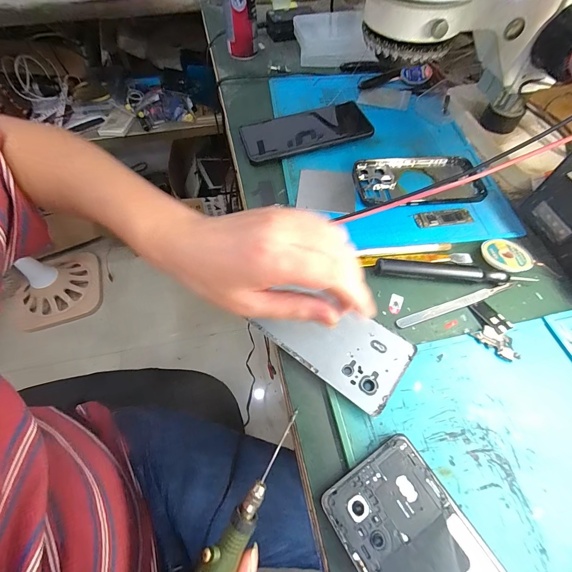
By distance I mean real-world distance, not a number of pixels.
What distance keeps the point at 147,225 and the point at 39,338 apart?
1.164 meters

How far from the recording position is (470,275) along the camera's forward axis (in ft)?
0.917

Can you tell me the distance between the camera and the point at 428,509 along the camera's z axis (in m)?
0.191

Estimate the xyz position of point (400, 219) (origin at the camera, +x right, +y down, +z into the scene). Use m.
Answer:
(0.127, -0.074, 0.329)

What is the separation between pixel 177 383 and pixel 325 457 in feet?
1.499

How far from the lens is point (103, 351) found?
1060 millimetres

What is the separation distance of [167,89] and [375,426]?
3.321ft

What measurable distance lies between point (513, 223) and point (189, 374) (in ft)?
1.927

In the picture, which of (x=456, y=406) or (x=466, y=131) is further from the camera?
(x=466, y=131)

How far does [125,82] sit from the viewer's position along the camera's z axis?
0.869 m

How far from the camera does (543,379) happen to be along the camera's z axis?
0.790 ft

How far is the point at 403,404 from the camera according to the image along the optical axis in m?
0.232

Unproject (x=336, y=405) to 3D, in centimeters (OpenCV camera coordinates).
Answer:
(4.0, 9.4, 23.2)

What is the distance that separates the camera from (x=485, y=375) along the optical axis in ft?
0.800

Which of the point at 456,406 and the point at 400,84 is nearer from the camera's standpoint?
the point at 456,406

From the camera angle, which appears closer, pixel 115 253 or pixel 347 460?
pixel 347 460

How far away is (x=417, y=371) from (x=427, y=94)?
41.2 cm

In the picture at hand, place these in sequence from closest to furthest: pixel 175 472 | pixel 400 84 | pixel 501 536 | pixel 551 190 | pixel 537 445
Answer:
pixel 501 536 → pixel 537 445 → pixel 551 190 → pixel 175 472 → pixel 400 84

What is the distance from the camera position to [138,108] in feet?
2.705

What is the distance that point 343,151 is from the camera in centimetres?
38.3

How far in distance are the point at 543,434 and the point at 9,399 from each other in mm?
423

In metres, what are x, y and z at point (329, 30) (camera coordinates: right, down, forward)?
(0.072, -0.426, 0.493)

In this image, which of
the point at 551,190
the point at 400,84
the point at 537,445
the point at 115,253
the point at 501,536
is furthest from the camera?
the point at 115,253
